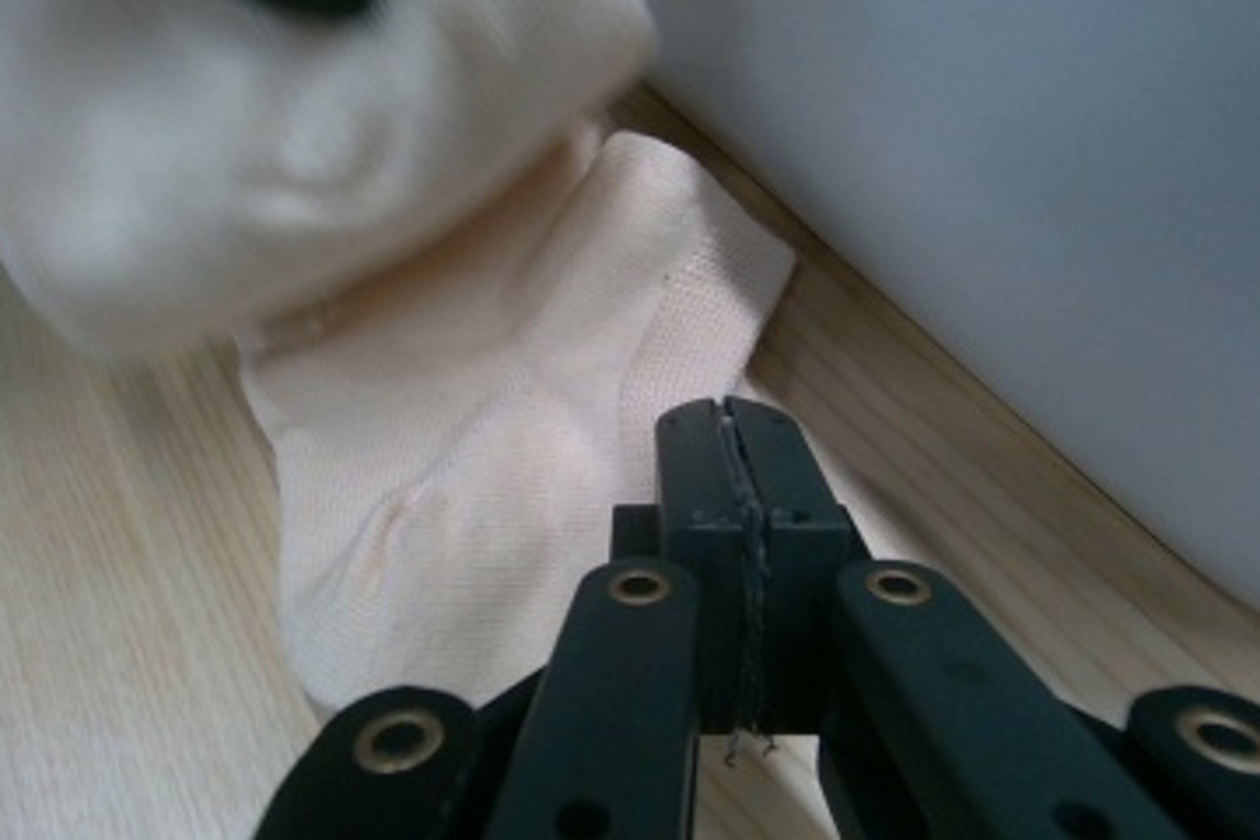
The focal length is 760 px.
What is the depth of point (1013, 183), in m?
0.093
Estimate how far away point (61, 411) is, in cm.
14.3
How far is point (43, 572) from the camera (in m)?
0.125
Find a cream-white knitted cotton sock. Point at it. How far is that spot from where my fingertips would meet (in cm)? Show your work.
Where the fingertips would meet: pixel (713, 463), depth ~ 11.2 cm
Cream-white knitted cotton sock: pixel (460, 411), depth ~ 13.1 cm
Ahead = object depth - fingertip depth = 13.1 - 11.2 = 1.9 cm
Right of the fingertips ~ -4.2 cm
Down from the fingertips ~ -0.8 cm
Distance = sqrt(ahead**2 + right**2 + down**2) = sqrt(1.9**2 + (-4.2)**2 + (-0.8)**2) = 4.7 cm
